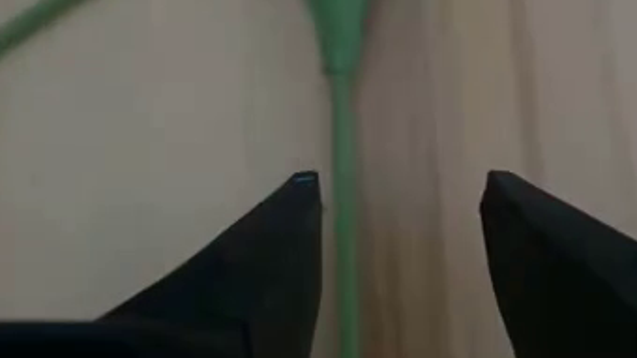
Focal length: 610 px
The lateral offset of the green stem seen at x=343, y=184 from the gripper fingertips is 1.2 centimeters left.
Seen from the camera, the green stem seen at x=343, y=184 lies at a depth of 14.3 centimeters.
